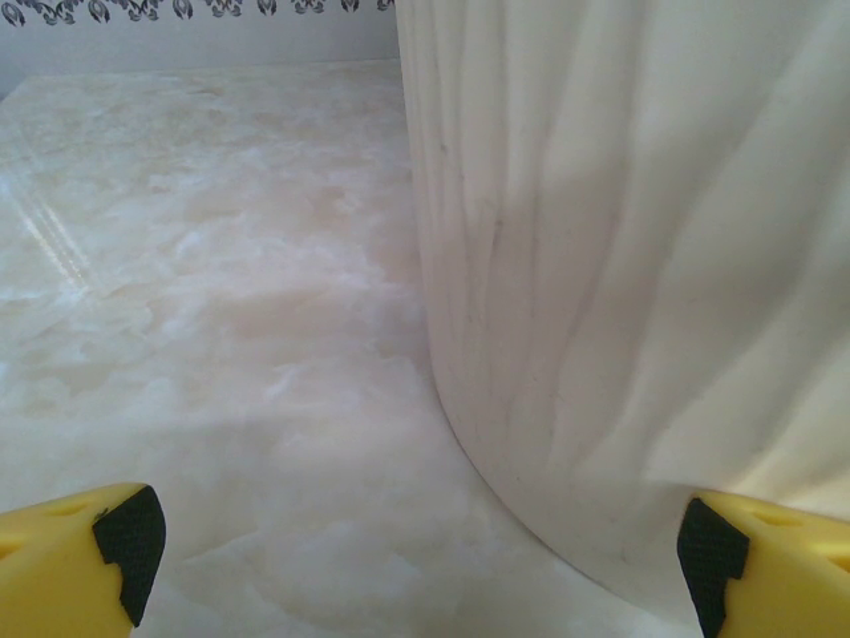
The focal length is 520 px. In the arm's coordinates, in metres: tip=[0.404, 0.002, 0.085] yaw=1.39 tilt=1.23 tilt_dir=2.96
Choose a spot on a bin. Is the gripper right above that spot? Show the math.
Bin: at (638, 266)
Where the gripper would land: (417, 626)
Gap right in the picture: about 0.030 m
Gap up in the picture: about 0.016 m
Picture right, in the arm's axes = (cos(yaw), sin(yaw)) = (cos(1.39), sin(1.39)) = (0.180, 0.984)
Picture up, in the arm's axes = (-sin(yaw), cos(yaw)) = (-0.984, 0.180)
Move = gap right * picture right + gap up * picture up = 0.030 * (0.180, 0.984) + 0.016 * (-0.984, 0.180) = (-0.010, 0.032) m
Target = tip + move = (0.404, 0.002) + (-0.010, 0.032) = (0.394, 0.034) m
Distance to move = sqrt((-0.010)^2 + 0.032^2) = 0.034 m
Lined up (within 0.02 m)? 0.034 >= 0.02, so no
